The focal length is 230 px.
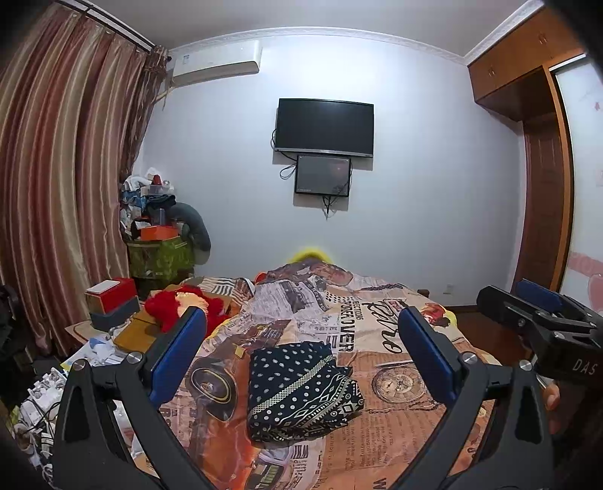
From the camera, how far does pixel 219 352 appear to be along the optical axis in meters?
0.479

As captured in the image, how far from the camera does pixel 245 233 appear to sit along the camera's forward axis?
183.0 centimetres

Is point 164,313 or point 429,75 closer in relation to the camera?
point 164,313

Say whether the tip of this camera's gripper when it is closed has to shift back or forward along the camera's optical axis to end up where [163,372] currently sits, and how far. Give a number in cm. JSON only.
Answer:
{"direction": "back", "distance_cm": 6.3}

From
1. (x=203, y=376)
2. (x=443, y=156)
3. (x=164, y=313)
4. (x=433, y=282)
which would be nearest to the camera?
(x=203, y=376)

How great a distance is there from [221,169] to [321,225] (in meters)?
0.930

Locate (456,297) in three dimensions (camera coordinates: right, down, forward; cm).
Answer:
(147.9, 52.2, 181.3)

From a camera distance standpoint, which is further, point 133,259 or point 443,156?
point 443,156

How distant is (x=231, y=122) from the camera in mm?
1662

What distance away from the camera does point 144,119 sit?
1.560 metres

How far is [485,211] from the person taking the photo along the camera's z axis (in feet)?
5.357

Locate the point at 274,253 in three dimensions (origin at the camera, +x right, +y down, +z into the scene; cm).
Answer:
(-21.9, 8.6, 184.6)

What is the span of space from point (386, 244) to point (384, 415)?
1.575 m

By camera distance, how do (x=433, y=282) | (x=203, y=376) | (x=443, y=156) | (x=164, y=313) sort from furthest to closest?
(x=433, y=282) → (x=443, y=156) → (x=164, y=313) → (x=203, y=376)

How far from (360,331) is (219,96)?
79.85 inches

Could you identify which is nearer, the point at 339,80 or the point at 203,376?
the point at 203,376

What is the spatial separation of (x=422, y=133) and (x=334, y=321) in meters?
1.689

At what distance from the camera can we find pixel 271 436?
0.302m

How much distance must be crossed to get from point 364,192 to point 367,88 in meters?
0.886

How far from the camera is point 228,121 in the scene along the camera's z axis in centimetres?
166.0

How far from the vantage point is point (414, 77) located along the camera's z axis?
4.788ft

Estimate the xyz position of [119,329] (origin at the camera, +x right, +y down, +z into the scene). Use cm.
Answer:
(-67.0, 31.9, 60.6)

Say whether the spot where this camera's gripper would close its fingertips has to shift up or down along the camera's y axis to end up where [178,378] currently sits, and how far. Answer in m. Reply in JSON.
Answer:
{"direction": "down", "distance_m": 0.024}

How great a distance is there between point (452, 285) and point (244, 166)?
210.8cm

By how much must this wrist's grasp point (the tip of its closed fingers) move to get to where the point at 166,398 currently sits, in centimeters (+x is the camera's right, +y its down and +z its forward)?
(-5.4, 2.7, -6.6)

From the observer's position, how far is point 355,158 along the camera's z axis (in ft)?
5.431

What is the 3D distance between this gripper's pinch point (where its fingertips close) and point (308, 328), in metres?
0.582
